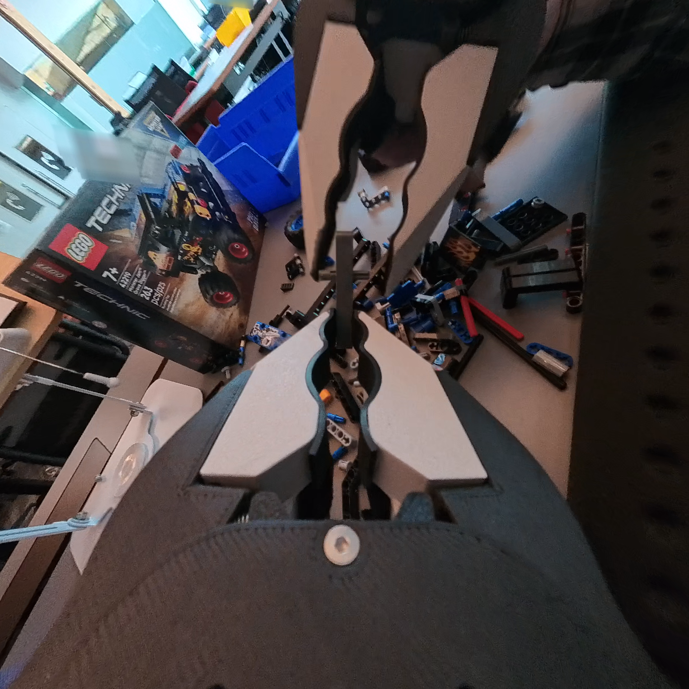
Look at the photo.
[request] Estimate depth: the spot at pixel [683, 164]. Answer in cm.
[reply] Close to 15.4cm.
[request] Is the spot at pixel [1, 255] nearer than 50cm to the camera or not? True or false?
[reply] True.
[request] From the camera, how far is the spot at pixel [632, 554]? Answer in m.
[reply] It's about 0.105m away.
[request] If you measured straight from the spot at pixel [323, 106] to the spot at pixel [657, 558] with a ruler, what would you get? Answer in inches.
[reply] My estimate is 8.4in.
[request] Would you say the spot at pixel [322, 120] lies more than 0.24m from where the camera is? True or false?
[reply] False.
